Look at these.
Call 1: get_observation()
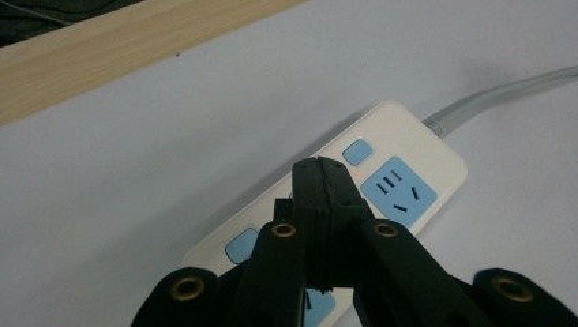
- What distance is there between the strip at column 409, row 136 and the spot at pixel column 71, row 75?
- 26.2 cm
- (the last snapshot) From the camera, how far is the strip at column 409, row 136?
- 18.4 cm
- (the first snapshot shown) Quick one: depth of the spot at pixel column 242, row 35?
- 24.4 cm
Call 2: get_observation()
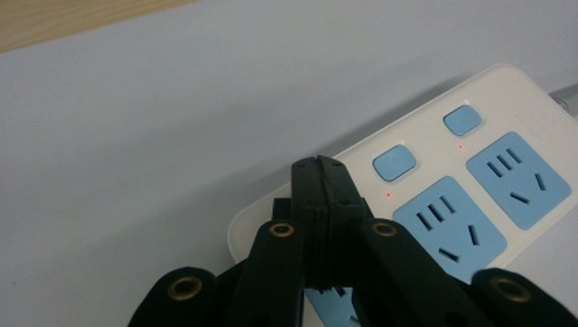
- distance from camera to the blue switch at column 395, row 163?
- 12.2 cm
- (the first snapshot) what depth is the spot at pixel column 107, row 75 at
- 24.0 cm
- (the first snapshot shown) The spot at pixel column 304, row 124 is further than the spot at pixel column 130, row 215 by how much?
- 3.7 cm
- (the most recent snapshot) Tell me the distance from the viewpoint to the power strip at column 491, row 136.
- 13.1 cm
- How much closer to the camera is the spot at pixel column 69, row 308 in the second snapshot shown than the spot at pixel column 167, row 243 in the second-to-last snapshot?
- 5.2 cm
